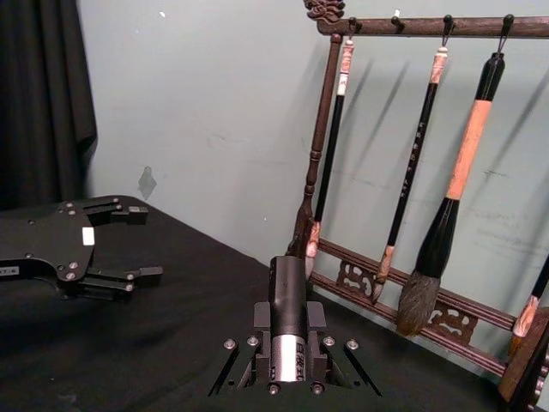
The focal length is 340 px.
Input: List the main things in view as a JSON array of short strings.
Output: ["hanging brushes", "wooden brush rack", "black cylinder", "robot grippers", "black cloth", "black curtain", "wall"]
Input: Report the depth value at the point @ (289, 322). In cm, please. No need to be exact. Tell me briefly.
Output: Depth: 15 cm.
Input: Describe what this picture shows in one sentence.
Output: A gripper holds a black cylinder in front of a dark wooden rack hung with brushes, with another black gripper to the left above a black-covered surface.
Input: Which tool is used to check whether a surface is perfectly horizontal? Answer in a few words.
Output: A spirit level
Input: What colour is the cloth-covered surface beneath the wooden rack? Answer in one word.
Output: Black
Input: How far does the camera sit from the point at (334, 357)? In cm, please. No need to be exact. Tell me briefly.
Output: About 13 cm from the camera.
